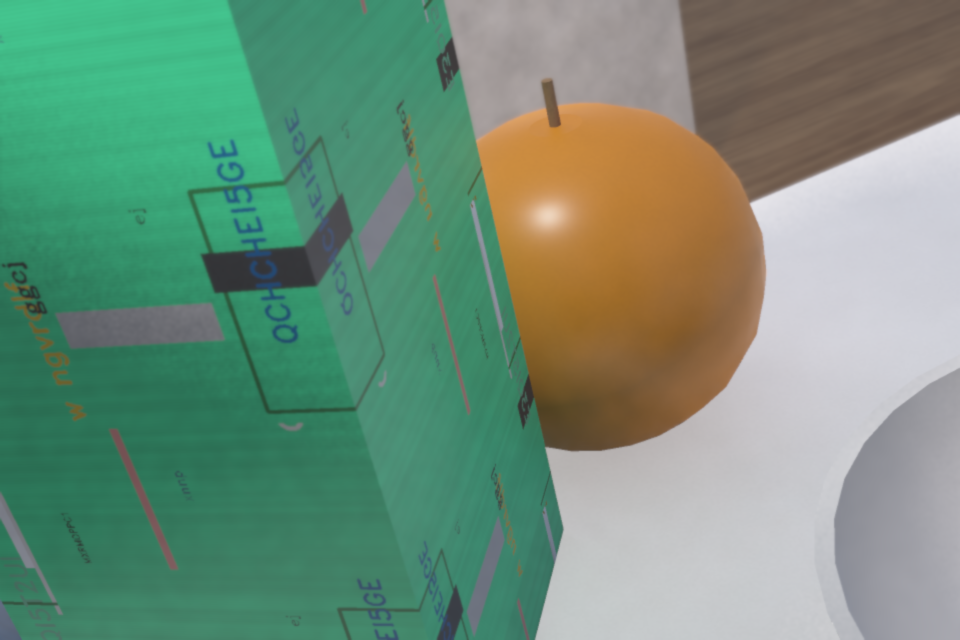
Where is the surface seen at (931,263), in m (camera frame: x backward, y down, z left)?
(-0.327, -0.015, -0.118)

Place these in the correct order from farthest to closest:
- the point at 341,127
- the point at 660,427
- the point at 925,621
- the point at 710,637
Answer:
the point at 660,427 → the point at 710,637 → the point at 925,621 → the point at 341,127

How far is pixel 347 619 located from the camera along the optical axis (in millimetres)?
187

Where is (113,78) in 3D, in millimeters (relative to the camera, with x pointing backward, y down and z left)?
(-145, -28, 43)

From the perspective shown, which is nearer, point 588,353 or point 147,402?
point 147,402

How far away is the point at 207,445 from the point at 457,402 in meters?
0.046

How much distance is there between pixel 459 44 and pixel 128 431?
59.52 inches

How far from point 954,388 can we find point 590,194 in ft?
0.252

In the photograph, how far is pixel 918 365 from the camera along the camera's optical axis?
29.1 centimetres

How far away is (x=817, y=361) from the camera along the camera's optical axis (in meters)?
0.300

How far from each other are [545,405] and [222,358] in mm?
104

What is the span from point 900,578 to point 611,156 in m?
0.098

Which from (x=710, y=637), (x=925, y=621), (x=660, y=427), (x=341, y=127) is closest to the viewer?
(x=341, y=127)

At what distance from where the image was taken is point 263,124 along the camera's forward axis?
0.144 metres

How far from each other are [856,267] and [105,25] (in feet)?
0.786

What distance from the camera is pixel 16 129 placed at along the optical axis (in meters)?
0.153

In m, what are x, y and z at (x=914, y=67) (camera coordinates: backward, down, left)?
(-2.129, -0.431, -0.741)

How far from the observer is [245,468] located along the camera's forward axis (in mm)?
175

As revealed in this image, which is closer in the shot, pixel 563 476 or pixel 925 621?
pixel 925 621

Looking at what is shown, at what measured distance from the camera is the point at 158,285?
0.161 metres

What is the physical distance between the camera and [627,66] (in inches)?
69.29

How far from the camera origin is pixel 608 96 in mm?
1766

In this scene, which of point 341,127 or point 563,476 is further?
point 563,476
